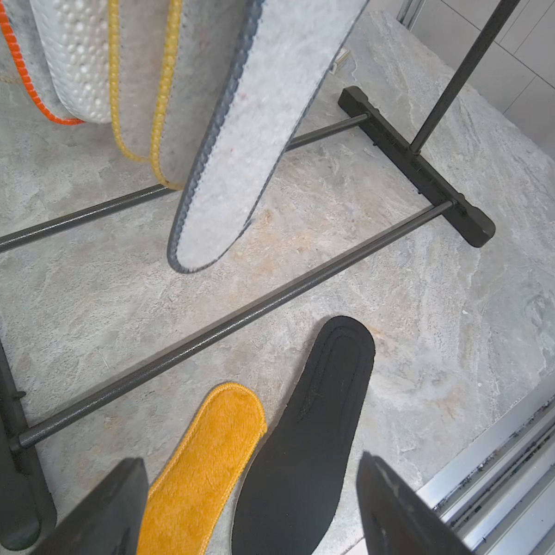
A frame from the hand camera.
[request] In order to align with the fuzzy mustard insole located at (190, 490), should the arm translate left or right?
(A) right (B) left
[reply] B
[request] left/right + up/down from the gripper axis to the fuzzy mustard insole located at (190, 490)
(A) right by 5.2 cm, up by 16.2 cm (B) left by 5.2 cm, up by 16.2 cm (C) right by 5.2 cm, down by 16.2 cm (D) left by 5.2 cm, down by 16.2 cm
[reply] D
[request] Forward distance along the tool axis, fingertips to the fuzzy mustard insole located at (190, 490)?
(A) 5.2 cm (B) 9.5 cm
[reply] B
